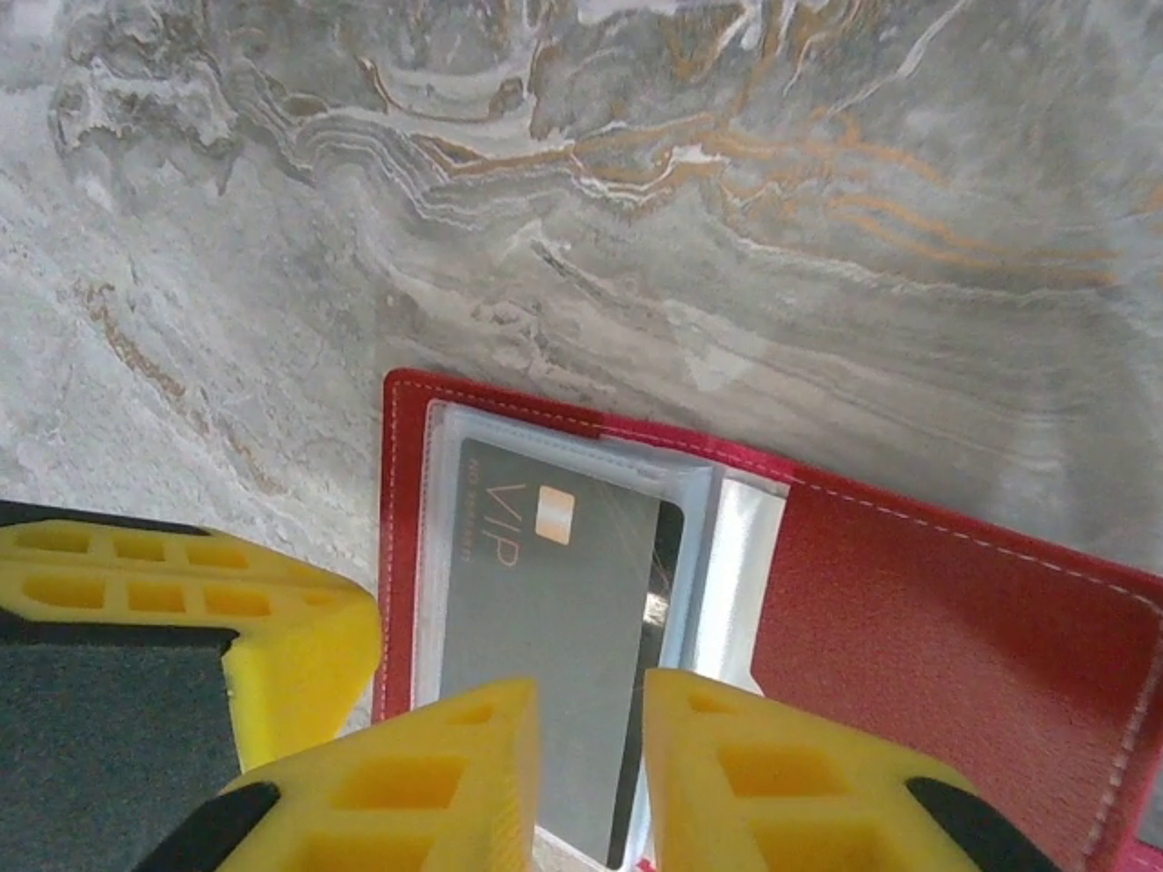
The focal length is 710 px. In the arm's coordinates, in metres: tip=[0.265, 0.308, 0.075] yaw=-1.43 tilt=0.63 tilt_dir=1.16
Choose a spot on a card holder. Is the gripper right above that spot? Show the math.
Card holder: pixel (1000, 653)
Going straight down, the gripper lands at: (743, 580)
Error right in the image: about 0.045 m
Error up in the image: about -0.004 m
Image right, in the arm's axes = (cos(yaw), sin(yaw)) = (cos(-1.43), sin(-1.43)) = (0.140, -0.990)
Image up, in the arm's axes = (-sin(yaw), cos(yaw)) = (0.990, 0.140)
Move = error right * image right + error up * image up = 0.045 * (0.140, -0.990) + (-0.004) * (0.990, 0.140) = (0.002, -0.045) m
New position = tip + move = (0.265, 0.308) + (0.002, -0.045) = (0.267, 0.263) m
Distance to move = sqrt(0.002^2 + (-0.045)^2) = 0.045 m
Lined up (within 0.02 m)? 0.045 >= 0.02, so no
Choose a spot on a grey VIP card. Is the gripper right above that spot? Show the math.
Grey VIP card: pixel (564, 553)
Going straight down, the gripper lands at: (743, 580)
Error right in the image: about -0.036 m
Error up in the image: about 0.004 m
Image right, in the arm's axes = (cos(yaw), sin(yaw)) = (cos(-1.43), sin(-1.43)) = (0.140, -0.990)
Image up, in the arm's axes = (-sin(yaw), cos(yaw)) = (0.990, 0.140)
Move = error right * image right + error up * image up = -0.036 * (0.140, -0.990) + 0.004 * (0.990, 0.140) = (-0.001, 0.036) m
New position = tip + move = (0.265, 0.308) + (-0.001, 0.036) = (0.264, 0.344) m
Distance to move = sqrt((-0.001)^2 + 0.036^2) = 0.036 m
Lined up (within 0.02 m)? 0.036 >= 0.02, so no
